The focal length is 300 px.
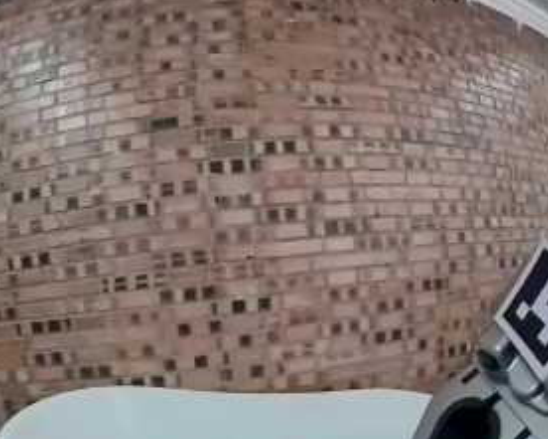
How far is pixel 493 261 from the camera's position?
51.28 inches

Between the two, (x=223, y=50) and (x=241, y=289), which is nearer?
(x=241, y=289)

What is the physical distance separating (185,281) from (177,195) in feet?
0.978

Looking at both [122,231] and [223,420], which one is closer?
[223,420]

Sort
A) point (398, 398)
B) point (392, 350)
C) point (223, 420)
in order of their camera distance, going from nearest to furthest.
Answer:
point (223, 420)
point (398, 398)
point (392, 350)

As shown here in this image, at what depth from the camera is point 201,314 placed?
96.9 cm

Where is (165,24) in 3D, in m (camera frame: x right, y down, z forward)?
(-0.396, -0.809, 1.123)

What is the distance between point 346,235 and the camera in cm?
113.4

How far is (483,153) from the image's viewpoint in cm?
137.7

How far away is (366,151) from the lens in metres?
1.211

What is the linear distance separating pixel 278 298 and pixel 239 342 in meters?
0.210

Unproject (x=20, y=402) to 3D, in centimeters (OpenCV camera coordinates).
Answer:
(-96.2, 65.7, 74.8)

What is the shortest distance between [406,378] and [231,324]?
773mm

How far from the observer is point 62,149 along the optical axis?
3.133 ft

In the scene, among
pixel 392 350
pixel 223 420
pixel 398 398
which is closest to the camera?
pixel 223 420

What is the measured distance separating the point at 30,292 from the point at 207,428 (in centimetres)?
80.2

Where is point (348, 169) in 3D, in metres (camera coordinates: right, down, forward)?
(0.281, -0.191, 1.179)

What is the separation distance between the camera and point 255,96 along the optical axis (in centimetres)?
114.4

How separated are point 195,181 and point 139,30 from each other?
0.692 meters

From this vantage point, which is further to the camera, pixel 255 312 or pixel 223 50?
pixel 223 50

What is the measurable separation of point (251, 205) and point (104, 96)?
690 mm

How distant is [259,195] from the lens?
3.550 ft

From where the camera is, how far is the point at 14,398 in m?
0.745
